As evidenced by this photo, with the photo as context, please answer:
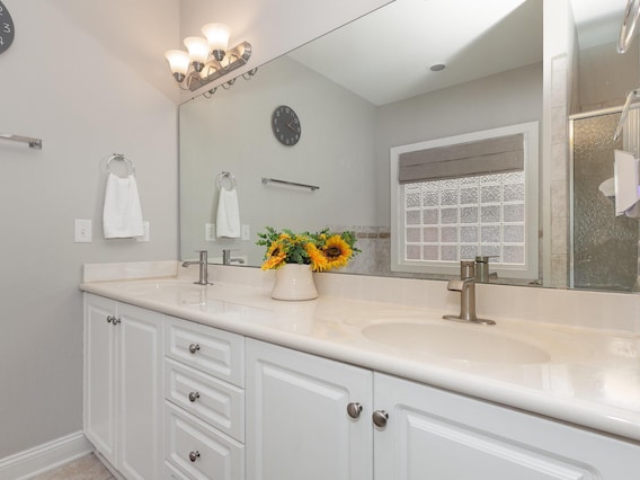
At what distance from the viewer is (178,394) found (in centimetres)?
118

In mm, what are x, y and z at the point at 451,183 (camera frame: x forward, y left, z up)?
(1205, -419, 182)

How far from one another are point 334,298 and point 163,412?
0.71 metres

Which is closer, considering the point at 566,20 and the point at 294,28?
the point at 566,20

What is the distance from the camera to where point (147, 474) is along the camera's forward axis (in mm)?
1304

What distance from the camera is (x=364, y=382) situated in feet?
2.44

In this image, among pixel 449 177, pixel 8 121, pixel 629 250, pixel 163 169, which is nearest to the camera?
pixel 629 250

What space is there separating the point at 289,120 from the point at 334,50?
0.36m

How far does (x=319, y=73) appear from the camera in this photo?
159 centimetres

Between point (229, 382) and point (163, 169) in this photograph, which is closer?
point (229, 382)

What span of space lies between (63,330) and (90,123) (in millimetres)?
1000

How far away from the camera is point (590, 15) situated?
98 cm

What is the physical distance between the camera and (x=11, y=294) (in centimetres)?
154

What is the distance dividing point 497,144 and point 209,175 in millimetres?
1466

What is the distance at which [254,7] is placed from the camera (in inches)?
70.0

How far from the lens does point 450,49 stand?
1.22 metres

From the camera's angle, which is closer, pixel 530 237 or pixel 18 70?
pixel 530 237

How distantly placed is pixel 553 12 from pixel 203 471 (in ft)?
5.38

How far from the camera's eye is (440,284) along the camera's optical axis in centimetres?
118

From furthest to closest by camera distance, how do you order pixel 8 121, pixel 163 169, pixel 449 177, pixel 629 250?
pixel 163 169, pixel 8 121, pixel 449 177, pixel 629 250

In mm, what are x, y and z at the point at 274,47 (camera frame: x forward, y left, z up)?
(1716, 214, 891)

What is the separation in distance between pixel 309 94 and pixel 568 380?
143cm

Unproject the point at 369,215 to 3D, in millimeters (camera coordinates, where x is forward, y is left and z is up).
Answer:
(1387, -180, 90)
